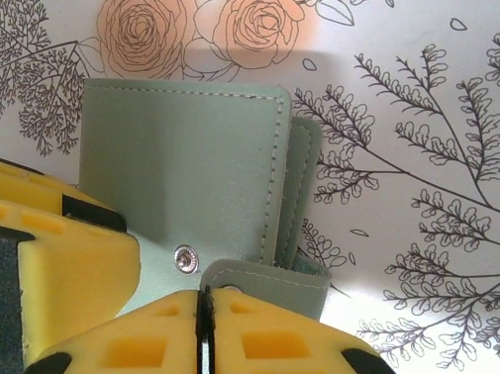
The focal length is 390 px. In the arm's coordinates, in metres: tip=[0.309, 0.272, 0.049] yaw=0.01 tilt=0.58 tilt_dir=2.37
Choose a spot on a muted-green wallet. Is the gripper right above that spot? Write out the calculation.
Muted-green wallet: pixel (204, 164)
Spot straight below the gripper: (249, 264)
Error right in the picture ≈ -0.007 m
Error up in the picture ≈ 0.034 m
Picture right, in the arm's axes = (cos(yaw), sin(yaw)) = (cos(0.01), sin(0.01)) = (1.000, 0.010)
Picture up, in the arm's axes = (-sin(yaw), cos(yaw)) = (-0.010, 1.000)
Move = error right * picture right + error up * picture up = -0.007 * (1.000, 0.010) + 0.034 * (-0.010, 1.000) = (-0.007, 0.034) m
Goal = tip + move = (0.309, 0.272) + (-0.007, 0.034) = (0.302, 0.306) m
Length of the move = sqrt((-0.007)^2 + 0.034^2) = 0.035 m
Lined up (within 0.02 m)? 0.035 >= 0.02, so no
